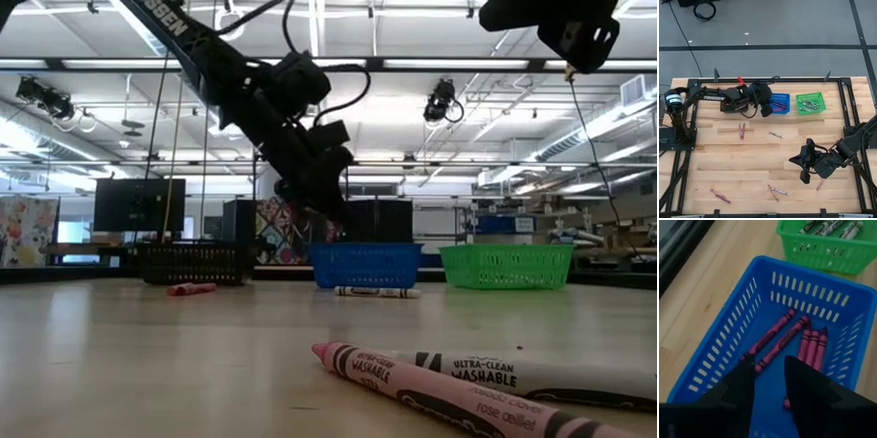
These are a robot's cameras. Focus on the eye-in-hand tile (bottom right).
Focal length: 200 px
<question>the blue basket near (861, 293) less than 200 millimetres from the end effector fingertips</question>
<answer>Yes.</answer>
